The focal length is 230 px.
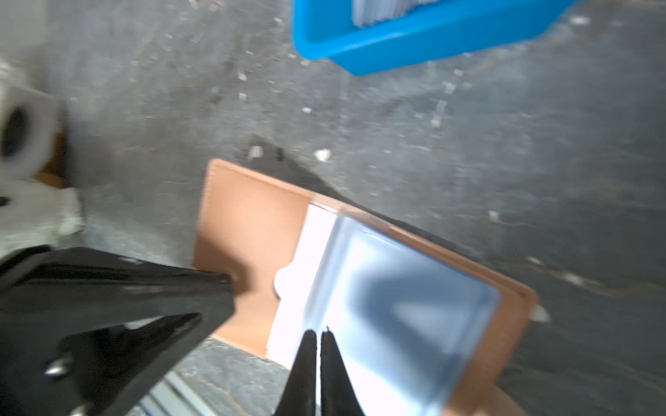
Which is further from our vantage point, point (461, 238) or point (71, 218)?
point (71, 218)

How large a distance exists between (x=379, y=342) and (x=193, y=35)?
0.799 ft

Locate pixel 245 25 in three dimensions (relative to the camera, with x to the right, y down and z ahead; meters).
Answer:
(-0.051, -0.117, 0.159)

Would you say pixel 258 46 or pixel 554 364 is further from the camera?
pixel 258 46

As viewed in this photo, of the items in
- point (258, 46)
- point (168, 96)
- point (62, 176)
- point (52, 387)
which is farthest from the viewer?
point (62, 176)

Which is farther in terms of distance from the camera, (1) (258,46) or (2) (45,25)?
(2) (45,25)

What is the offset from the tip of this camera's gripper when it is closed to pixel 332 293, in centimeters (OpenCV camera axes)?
(0.6, -0.8, 3.0)

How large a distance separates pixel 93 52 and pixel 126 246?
0.227m

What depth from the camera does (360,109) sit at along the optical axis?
12.2 centimetres

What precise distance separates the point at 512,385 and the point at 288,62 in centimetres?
18.6

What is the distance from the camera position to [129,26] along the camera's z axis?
23.7 cm

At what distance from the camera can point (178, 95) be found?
20.0 centimetres

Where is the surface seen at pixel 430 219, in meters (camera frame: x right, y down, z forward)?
(0.051, 0.005, 0.108)

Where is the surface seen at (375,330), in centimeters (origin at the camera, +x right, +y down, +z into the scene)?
(2.7, 5.6, 11.4)

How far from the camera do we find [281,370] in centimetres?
15.3

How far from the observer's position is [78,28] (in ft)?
0.993

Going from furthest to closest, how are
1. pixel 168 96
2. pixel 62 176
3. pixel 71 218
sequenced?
pixel 62 176
pixel 71 218
pixel 168 96

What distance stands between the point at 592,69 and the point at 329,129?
0.338 ft

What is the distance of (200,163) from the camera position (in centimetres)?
18.8

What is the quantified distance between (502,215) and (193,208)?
0.674 ft

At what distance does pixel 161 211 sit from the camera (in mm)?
219

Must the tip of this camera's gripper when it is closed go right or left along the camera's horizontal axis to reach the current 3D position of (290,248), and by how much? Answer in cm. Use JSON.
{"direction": "left", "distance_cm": 1.8}

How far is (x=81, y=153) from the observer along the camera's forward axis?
1.021 feet

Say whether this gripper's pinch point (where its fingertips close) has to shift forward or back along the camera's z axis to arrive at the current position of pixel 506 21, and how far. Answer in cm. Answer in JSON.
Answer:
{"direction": "back", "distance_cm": 2.0}

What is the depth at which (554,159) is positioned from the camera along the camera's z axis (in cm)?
8.7

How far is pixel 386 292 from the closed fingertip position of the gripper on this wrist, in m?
0.037
